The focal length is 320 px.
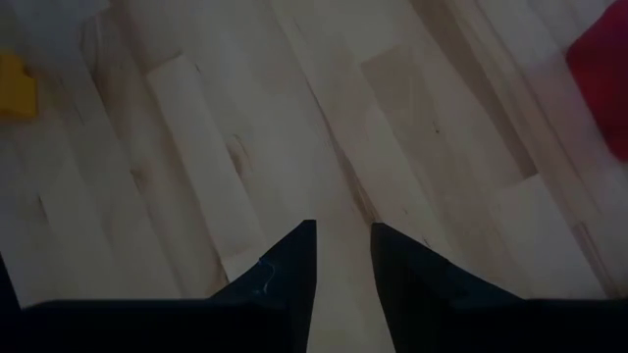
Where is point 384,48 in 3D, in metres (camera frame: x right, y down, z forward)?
(0.059, -0.115, 0.282)

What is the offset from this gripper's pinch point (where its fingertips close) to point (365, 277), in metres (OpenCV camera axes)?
(0.030, 0.066, 0.161)

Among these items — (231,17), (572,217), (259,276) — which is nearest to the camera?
(259,276)

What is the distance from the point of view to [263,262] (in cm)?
7.5

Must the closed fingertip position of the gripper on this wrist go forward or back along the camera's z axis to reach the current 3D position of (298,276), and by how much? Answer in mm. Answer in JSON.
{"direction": "back", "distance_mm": 40}

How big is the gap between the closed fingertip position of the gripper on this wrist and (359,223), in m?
0.168

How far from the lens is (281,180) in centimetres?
28.2

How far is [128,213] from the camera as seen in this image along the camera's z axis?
0.293m

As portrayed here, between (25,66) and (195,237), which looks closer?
(195,237)

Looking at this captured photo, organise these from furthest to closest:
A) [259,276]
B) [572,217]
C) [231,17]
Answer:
[231,17], [572,217], [259,276]

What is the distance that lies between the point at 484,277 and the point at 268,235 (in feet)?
0.605

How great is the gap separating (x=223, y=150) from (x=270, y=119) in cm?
5.1

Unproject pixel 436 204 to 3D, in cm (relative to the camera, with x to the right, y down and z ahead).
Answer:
(10.0, 2.2, 26.9)

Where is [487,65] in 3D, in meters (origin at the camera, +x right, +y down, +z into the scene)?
(0.146, -0.098, 0.273)

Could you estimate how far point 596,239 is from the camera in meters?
0.256

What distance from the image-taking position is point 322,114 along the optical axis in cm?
28.3

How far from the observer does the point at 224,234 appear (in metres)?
0.284

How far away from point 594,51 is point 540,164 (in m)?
0.090

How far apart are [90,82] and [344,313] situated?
1.048 ft

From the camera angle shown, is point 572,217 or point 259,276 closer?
point 259,276

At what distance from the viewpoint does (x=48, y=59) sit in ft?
1.017

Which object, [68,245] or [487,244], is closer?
[487,244]

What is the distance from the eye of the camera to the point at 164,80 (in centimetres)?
29.8

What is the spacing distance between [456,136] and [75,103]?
1.166 ft

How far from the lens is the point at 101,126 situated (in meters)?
0.301

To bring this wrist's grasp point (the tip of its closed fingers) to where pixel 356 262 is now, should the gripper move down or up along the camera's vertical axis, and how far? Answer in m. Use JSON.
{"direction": "down", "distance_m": 0.053}

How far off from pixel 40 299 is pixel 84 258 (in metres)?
0.058
